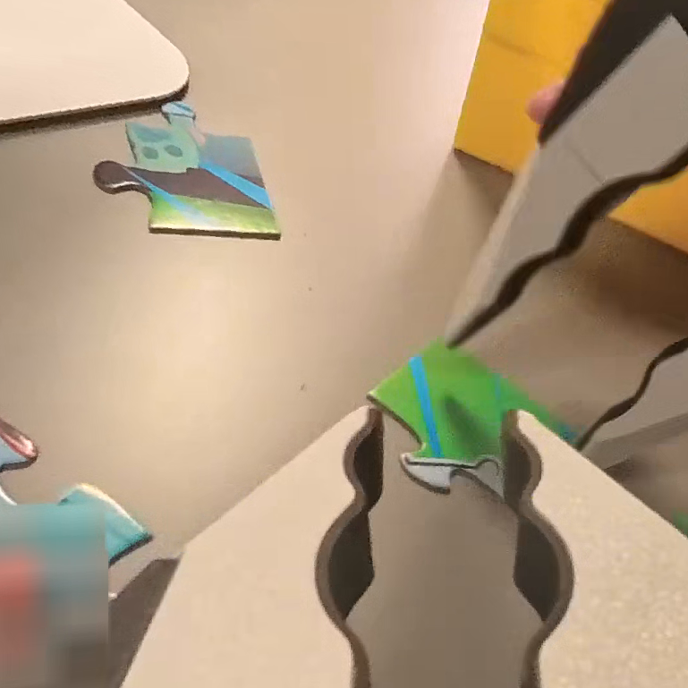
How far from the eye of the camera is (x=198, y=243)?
25.9 cm

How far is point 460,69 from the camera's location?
40.4 cm

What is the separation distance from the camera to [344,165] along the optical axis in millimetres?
314

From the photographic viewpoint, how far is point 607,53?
0.593 ft

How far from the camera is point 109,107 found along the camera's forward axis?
29.7 cm

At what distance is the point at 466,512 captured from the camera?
0.661 ft

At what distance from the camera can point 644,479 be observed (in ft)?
0.742

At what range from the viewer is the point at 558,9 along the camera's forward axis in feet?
0.948

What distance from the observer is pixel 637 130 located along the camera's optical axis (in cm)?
17.9

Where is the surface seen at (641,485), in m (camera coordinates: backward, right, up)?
(-0.224, 0.100, -0.047)
